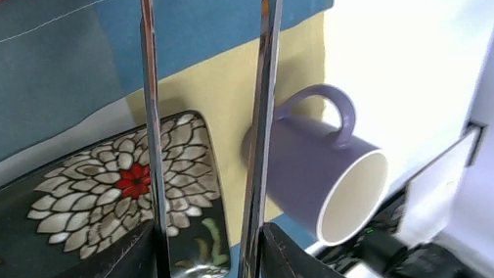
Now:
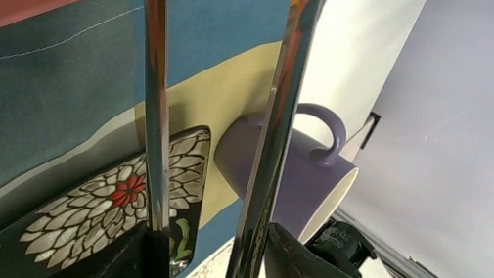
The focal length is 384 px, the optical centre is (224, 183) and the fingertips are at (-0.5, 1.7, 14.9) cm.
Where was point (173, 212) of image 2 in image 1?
[197, 211]
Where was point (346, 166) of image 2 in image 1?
[364, 148]
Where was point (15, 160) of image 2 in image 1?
[8, 137]
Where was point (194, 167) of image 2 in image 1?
[201, 159]
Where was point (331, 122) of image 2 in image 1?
[337, 100]
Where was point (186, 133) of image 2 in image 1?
[176, 117]
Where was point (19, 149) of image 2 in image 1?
[10, 127]
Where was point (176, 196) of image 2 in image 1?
[194, 192]
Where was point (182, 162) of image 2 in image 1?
[187, 153]
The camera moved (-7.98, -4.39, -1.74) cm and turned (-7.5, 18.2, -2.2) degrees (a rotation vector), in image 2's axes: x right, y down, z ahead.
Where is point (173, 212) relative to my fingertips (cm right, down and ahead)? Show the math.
Same point in image 1: (197, 211)
Lens distortion: small
Corrected for the turn = (197, 211) rotated by (7.5, -18.2, 2.2) degrees = (67, 157)
Parallax in x = 67 - 173 = -106 px
Pixels from centre = 67 - 224 = -157 px
Depth = (focal length * move right - pixels from centre * move ahead) / parallax = (384 * (-7.98) - (-157) * (-1.74)) / (-106) = (-3064.32 - 273.18) / (-106) = -3337.5 / (-106) = 31.5 cm
Right of the camera = (x - centre x) * depth / focal length = (173 - 224) * 31.5 / 384 = -4.2 cm
Down from the camera = (y - centre y) * depth / focal length = (212 - 183) * 31.5 / 384 = 2.4 cm
Offset = (right, down, depth) - fingertips = (-4.2, 2.4, 31.5) - (-0.5, 1.7, 14.9) = (-3.7, 0.7, 16.6) cm
Is that point where the fingertips would close? no
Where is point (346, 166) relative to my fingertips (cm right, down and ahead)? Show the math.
Same point in image 1: (364, 148)
Lens distortion: small
Corrected for the turn = (364, 148) rotated by (7.5, -18.2, 2.2) degrees = (240, 103)
Parallax in x = 240 - 346 = -106 px
Pixels from centre = 240 - 224 = 16 px
Depth = (focal length * move right - pixels from centre * move ahead) / parallax = (384 * (-7.98) - 16 * (-1.74)) / (-106) = (-3064.32 - (-27.84)) / (-106) = -3036.48 / (-106) = 28.6 cm
Right of the camera = (x - centre x) * depth / focal length = (346 - 224) * 28.6 / 384 = 9.1 cm
Down from the camera = (y - centre y) * depth / focal length = (166 - 183) * 28.6 / 384 = -1.3 cm
Offset = (right, down, depth) - fingertips = (9.1, -1.3, 28.6) - (-0.5, 1.7, 14.9) = (9.6, -3.0, 13.7) cm
Is that point where the fingertips would close? no
